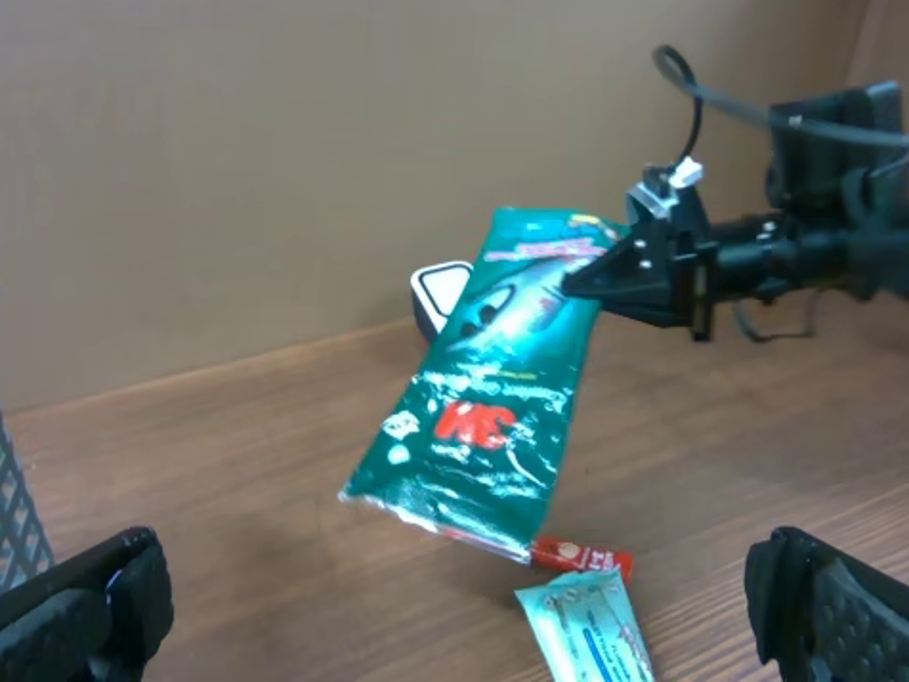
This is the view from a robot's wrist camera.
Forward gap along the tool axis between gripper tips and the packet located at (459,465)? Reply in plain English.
Moving straight along its axis, the tool tip reaches the level of the packet located at (459,465) after 242 millimetres.
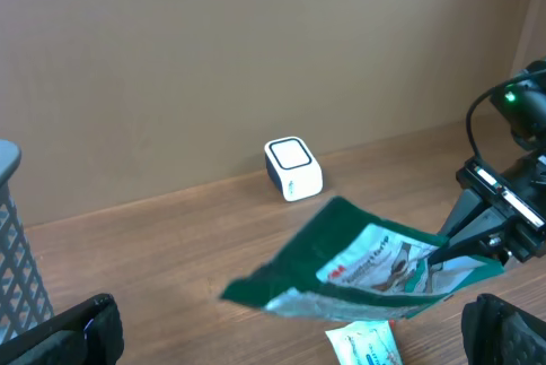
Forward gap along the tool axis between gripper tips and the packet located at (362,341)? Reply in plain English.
Moving straight along its axis, the tool tip reaches the level of the packet located at (362,341) after 246 millimetres.
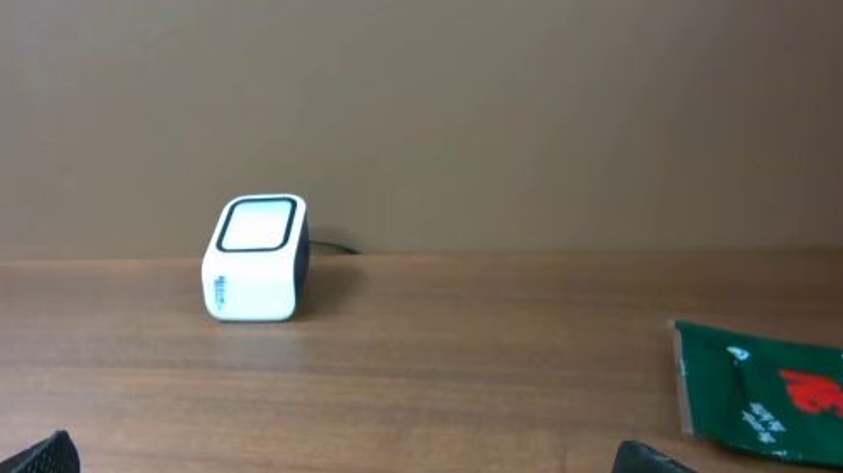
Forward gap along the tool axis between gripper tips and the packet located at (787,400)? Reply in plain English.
Moving straight along its axis, the tool tip reaches the level of the packet located at (787,400) after 209 millimetres.
